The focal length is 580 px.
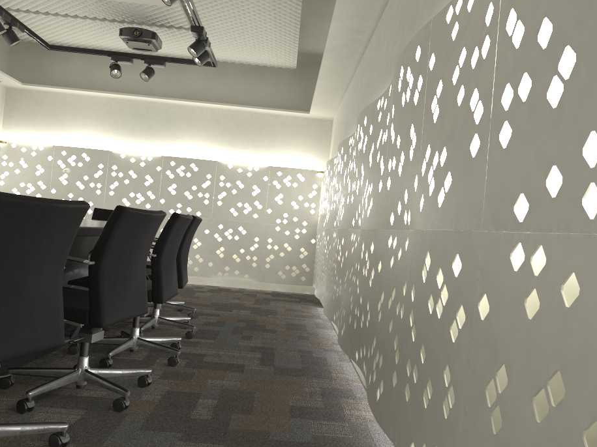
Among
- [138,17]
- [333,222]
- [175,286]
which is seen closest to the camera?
[175,286]

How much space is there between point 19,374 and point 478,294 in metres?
2.13

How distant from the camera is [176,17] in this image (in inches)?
201

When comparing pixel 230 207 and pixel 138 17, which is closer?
pixel 138 17

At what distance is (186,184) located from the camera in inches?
255

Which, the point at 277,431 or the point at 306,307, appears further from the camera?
the point at 306,307

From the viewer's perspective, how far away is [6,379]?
2.30 m

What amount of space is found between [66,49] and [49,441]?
4.02m

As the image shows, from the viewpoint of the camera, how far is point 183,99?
6385 millimetres

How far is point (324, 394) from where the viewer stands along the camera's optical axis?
2.60 meters

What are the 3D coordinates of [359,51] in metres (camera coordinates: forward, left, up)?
(4.05, -0.43, 1.22)

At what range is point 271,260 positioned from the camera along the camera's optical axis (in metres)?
6.49

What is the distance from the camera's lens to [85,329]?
7.51 feet

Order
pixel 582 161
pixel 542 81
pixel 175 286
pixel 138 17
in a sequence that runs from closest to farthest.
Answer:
pixel 582 161 < pixel 542 81 < pixel 175 286 < pixel 138 17

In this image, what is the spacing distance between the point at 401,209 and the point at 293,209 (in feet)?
14.7

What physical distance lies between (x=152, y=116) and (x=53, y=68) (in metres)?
1.23

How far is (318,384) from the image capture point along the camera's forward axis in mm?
2775

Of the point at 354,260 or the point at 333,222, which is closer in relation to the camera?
the point at 354,260

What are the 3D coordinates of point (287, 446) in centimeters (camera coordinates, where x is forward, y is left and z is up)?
(195, 4, -75)

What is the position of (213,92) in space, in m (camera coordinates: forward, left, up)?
(6.63, 0.98, 1.51)

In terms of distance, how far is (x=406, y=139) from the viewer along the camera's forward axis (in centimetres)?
199

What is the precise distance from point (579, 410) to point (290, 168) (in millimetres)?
5822

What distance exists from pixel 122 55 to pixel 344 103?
200cm
